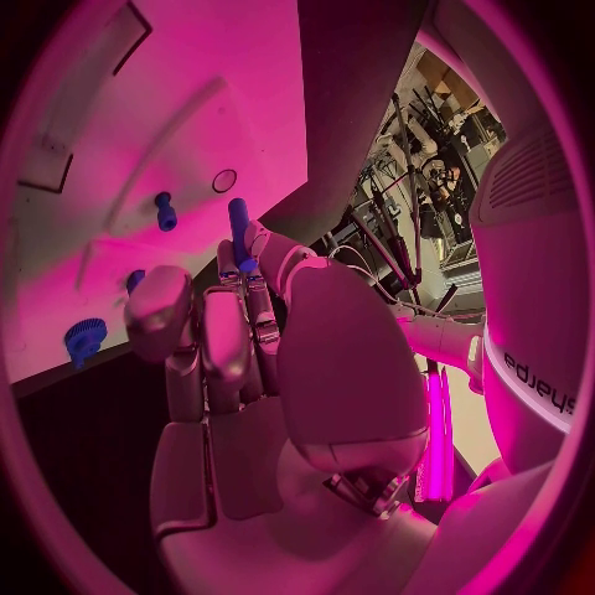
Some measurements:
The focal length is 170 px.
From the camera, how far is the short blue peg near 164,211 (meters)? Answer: 0.085 meters
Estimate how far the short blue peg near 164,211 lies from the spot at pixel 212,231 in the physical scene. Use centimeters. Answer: 8.4 centimeters
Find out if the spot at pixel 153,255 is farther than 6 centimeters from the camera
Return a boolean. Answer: true
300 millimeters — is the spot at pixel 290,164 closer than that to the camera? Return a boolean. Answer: true
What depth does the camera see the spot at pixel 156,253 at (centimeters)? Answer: 12.7 centimeters
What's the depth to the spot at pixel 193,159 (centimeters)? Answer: 8.4 centimeters
